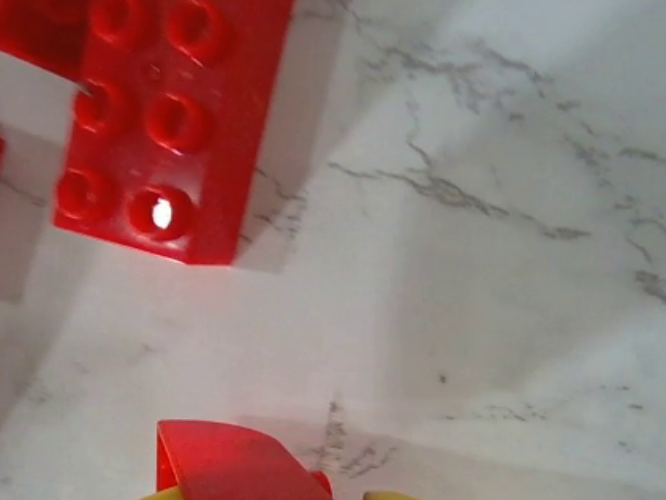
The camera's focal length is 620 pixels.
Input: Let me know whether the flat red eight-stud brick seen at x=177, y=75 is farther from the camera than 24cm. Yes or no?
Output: no
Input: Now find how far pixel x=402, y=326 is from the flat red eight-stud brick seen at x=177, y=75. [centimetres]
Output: I'd say 6.0cm.
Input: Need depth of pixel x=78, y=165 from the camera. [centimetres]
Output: Looks like 11.1cm.
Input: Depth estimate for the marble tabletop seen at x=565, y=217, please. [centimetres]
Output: 11.0cm, roughly.
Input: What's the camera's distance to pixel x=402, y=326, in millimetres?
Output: Close to 117mm.
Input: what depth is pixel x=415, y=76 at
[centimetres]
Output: Approximately 11.7cm.
